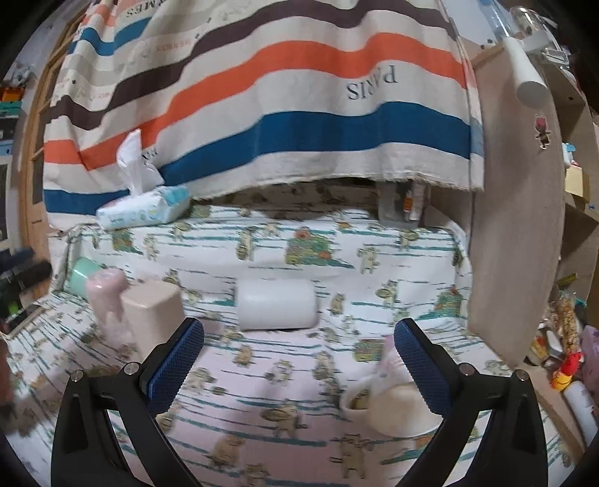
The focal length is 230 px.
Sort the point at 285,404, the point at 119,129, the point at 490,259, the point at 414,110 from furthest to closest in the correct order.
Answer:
the point at 119,129 > the point at 490,259 > the point at 414,110 > the point at 285,404

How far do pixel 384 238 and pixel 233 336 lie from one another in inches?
11.09

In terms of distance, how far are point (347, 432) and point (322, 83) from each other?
0.456 m

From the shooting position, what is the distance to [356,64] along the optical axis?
29.6 cm

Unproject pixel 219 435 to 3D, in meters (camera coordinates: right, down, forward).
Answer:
(-0.073, 0.167, 0.151)

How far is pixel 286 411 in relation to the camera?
18.9cm

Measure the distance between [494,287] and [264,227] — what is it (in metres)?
0.402

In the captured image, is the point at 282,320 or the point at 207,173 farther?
the point at 207,173

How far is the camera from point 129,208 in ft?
1.165

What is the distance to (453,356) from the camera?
25.0cm

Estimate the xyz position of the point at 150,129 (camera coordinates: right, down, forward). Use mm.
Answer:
(-343, -283, 393)

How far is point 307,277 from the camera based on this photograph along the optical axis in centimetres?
37.3

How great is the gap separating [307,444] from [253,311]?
0.621ft

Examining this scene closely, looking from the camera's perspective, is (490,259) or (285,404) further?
(490,259)

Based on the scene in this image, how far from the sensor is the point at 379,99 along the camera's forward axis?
0.901ft

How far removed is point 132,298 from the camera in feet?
0.644

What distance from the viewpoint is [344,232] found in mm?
361

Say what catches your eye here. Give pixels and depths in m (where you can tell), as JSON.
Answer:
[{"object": "wooden panel", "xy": [517, 225]}, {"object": "white mug", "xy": [393, 401], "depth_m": 0.141}]
